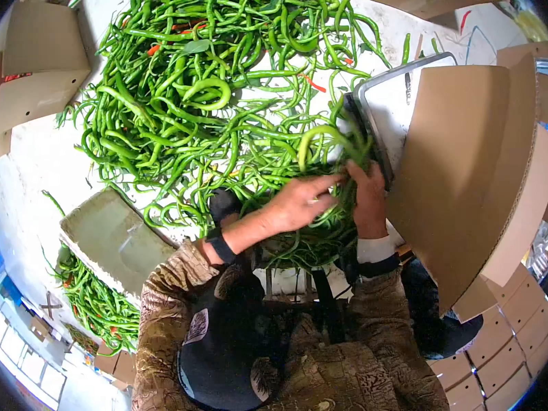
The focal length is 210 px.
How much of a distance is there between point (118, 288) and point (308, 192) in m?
0.465

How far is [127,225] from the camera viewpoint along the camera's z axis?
1.585 ft

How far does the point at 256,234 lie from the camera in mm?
315

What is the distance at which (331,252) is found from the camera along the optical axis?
0.565 meters

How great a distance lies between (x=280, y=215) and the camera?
315mm

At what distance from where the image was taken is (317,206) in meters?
0.320

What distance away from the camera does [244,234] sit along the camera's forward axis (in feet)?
1.032

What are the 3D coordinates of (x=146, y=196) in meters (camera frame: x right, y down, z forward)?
(-0.369, -0.021, 0.529)

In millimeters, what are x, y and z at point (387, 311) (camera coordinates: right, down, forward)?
(184, 175, 275)

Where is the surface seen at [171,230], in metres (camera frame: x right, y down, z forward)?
(-0.300, 0.077, 0.569)

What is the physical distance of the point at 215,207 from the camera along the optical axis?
529 millimetres

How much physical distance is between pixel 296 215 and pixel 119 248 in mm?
457

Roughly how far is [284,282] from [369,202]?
1.536ft

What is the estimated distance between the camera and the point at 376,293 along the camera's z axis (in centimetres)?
28.9

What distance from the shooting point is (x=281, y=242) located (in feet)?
2.048
